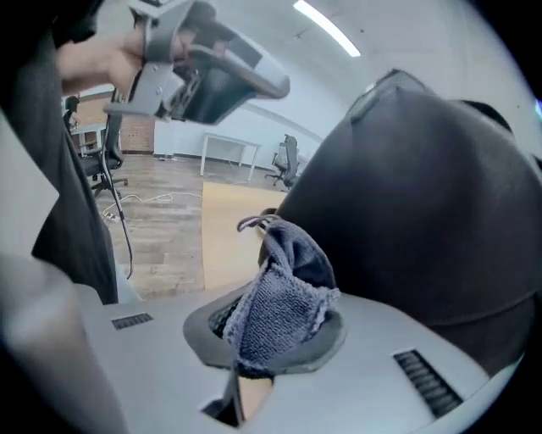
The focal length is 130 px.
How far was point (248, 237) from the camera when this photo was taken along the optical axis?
0.29 meters

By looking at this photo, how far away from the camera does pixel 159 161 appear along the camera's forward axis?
2.00m

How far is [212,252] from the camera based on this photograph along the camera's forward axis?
0.741 ft

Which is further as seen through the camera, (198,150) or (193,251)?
(198,150)

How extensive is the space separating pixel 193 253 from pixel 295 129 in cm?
350.0

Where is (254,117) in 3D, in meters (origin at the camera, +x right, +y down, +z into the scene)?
(-0.324, -2.195, 2.475)

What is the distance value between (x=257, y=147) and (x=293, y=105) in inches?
64.54

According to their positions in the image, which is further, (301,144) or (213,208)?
(301,144)

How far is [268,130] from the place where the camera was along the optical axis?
2777mm

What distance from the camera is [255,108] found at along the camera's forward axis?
233.4cm

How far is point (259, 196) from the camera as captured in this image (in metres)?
0.47

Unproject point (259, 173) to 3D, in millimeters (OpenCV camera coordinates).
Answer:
(-240, -1067, 3203)

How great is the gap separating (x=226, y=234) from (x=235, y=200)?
0.479 ft

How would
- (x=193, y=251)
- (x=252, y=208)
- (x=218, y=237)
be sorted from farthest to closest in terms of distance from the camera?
(x=193, y=251), (x=252, y=208), (x=218, y=237)

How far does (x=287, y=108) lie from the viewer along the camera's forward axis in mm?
2519

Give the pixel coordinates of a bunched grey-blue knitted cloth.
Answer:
(284,301)

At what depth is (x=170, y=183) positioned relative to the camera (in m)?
1.59

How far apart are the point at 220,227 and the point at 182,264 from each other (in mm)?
866
